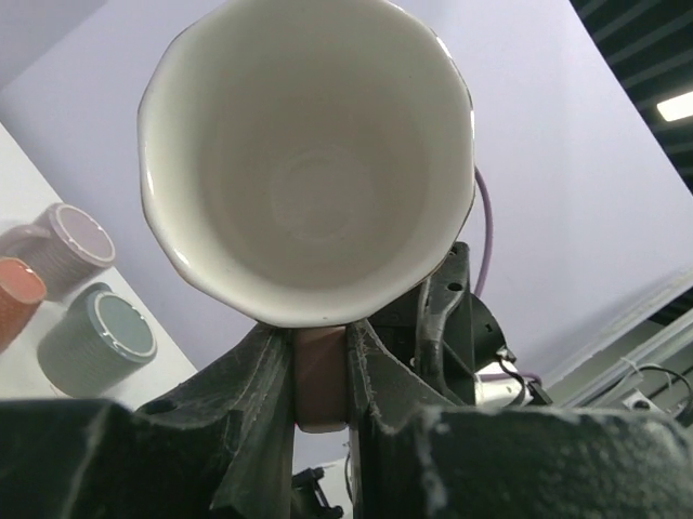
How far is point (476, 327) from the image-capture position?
0.32 metres

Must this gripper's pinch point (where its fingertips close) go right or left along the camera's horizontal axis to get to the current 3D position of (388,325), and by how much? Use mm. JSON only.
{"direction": "right", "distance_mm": 30}

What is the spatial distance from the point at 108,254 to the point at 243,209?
53.0cm

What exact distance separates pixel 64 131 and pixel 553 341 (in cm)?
97.9

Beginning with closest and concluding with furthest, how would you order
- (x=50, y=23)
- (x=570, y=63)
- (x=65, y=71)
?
1. (x=50, y=23)
2. (x=65, y=71)
3. (x=570, y=63)

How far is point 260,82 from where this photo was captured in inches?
5.17

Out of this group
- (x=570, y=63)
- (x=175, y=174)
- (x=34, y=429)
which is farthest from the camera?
(x=570, y=63)

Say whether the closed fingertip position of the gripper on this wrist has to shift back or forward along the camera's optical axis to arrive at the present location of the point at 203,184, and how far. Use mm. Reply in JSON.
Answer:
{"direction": "back", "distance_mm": 21}

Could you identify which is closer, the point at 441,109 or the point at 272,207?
the point at 441,109

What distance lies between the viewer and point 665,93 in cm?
235.6

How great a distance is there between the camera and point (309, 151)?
14.5cm

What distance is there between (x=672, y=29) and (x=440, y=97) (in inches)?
102.24

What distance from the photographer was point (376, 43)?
0.410 ft

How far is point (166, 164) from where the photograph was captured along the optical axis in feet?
0.38

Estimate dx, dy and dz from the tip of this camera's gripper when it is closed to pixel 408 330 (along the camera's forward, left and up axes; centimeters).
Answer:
(10.5, -4.1, -2.0)

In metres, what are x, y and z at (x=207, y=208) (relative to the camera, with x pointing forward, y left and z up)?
(0.128, 0.038, 0.014)

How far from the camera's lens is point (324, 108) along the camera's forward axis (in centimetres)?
13.9

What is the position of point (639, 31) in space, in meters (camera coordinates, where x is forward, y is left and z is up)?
(2.251, -1.393, 1.085)

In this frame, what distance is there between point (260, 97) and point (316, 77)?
0.02 meters

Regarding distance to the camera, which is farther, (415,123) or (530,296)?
(530,296)

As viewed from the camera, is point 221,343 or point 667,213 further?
point 667,213

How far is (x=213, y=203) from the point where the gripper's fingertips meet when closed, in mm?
49

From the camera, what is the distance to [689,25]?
2.01 m

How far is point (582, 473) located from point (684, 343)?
37.49 inches

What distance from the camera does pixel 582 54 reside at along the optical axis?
33.74 inches

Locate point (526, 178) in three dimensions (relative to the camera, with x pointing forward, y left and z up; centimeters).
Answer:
(87.9, -33.4, 15.0)

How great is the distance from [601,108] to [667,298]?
1.292 ft
